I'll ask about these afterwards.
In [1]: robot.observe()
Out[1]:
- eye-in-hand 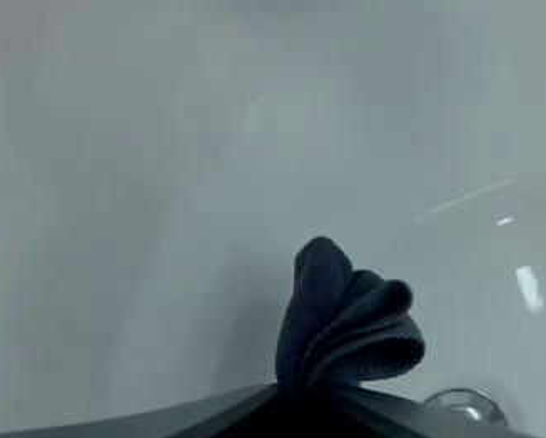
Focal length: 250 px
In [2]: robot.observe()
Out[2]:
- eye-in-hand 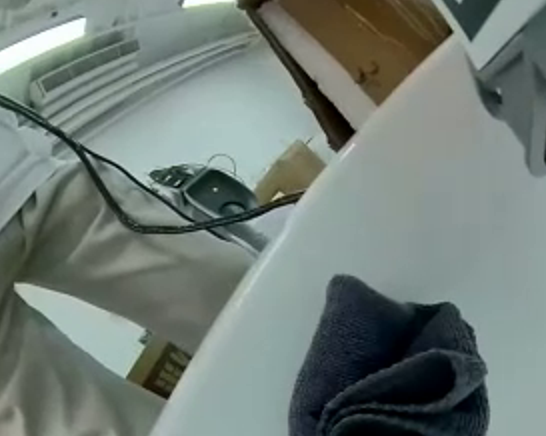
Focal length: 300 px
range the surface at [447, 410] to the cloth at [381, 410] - 0.022 metres
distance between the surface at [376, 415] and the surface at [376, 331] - 0.031 metres
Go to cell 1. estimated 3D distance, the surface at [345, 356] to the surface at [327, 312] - 0.020 metres
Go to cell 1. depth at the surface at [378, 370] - 0.088 metres
